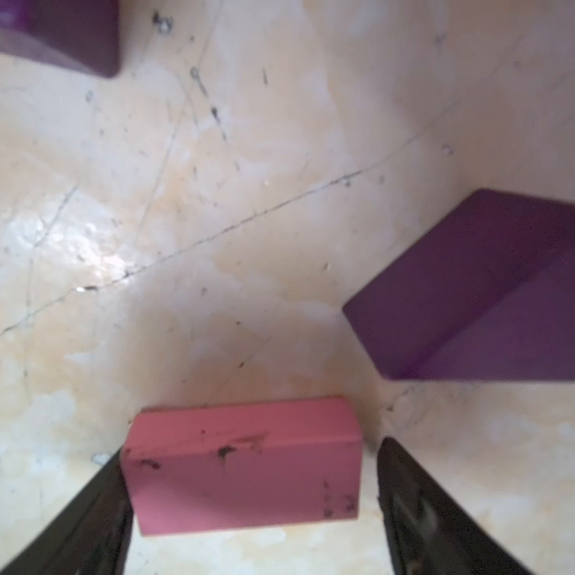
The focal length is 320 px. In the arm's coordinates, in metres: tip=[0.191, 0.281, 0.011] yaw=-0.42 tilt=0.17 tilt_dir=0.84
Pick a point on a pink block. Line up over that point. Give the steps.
Pink block: at (241, 465)
Spot straight below the gripper: (251, 469)
Error right in the picture ≈ -0.003 m
Error up in the picture ≈ 0.015 m
Picture right, in the arm's axes = (cos(yaw), sin(yaw)) = (cos(-0.42), sin(-0.42)) = (0.913, -0.408)
Picture up, in the arm's axes = (-sin(yaw), cos(yaw)) = (0.408, 0.913)
Move = error right × picture right + error up × picture up = -0.003 × (0.913, -0.408) + 0.015 × (0.408, 0.913) = (0.003, 0.015) m
New position = tip + move = (0.191, 0.281) + (0.003, 0.015) = (0.194, 0.296) m
Distance to move = √(0.003² + 0.015²) = 0.015 m
Lined up to begin with (within 0.02 m)? 0.015 < 0.02, so yes
